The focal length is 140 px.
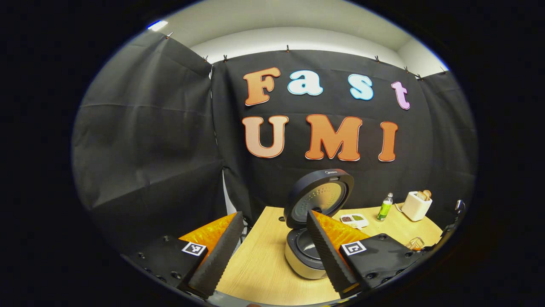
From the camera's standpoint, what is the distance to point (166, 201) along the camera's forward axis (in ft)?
1.582

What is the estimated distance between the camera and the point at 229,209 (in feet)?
3.613

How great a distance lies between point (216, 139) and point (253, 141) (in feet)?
1.060

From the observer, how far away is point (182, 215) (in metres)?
0.571

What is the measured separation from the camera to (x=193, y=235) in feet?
0.274

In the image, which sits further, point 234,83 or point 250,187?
point 250,187

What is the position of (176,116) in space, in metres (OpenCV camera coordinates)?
(-0.552, -0.254, 0.609)

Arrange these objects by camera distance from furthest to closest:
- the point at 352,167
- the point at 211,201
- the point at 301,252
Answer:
the point at 211,201 → the point at 352,167 → the point at 301,252

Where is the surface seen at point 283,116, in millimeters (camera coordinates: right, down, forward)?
(70, -289, 853)

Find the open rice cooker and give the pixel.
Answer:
(304, 251)

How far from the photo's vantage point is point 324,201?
1.331 ft

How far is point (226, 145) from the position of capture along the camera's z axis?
3.348 ft

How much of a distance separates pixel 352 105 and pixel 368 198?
2.454 ft

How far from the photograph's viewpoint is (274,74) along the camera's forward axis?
0.825m

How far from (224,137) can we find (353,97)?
3.294 feet

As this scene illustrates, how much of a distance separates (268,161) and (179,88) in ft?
2.726

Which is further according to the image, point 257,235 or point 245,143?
point 245,143

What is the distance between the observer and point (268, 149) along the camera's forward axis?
93.1 centimetres
